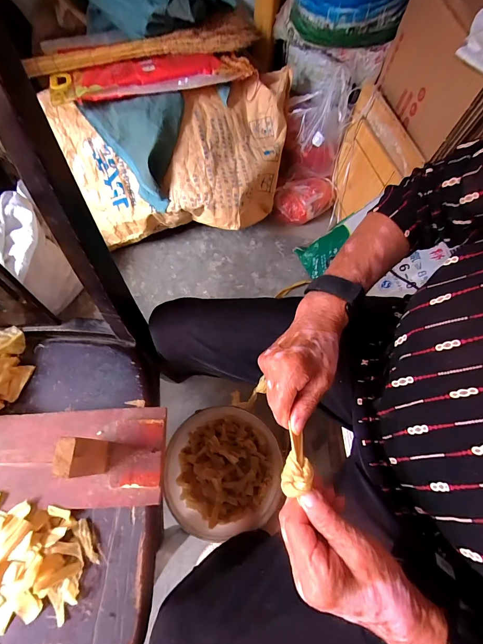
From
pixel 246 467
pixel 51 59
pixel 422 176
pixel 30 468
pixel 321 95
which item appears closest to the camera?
pixel 422 176

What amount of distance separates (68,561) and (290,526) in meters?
0.290

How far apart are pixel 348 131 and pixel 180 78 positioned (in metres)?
0.547

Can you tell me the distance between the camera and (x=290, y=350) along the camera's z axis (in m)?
0.281

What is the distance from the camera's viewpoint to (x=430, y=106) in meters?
0.784

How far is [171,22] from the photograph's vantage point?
2.700ft

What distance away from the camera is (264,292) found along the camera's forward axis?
97.1 cm

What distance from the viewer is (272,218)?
3.539ft

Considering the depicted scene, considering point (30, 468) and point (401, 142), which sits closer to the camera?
point (30, 468)

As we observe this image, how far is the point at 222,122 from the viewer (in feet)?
2.911

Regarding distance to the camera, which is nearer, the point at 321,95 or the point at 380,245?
the point at 380,245

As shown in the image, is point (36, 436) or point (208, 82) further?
point (208, 82)

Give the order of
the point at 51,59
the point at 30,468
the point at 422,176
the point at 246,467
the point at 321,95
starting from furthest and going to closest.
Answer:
1. the point at 321,95
2. the point at 51,59
3. the point at 246,467
4. the point at 30,468
5. the point at 422,176

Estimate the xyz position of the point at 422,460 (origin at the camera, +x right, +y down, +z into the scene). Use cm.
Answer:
(17.2, 13.1, 28.4)

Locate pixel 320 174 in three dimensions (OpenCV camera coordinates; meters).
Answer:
(0.288, -0.543, 1.088)

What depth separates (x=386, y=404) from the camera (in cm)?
33.1

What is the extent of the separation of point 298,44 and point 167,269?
2.913ft

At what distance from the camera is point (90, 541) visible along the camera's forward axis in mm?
367

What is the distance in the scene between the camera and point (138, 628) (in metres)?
0.340

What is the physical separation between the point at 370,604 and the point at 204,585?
20.6 centimetres

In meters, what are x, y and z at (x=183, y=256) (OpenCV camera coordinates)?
(-0.204, -0.228, 1.037)

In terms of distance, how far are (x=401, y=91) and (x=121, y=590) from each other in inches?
49.63

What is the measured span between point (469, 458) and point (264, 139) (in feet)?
3.260
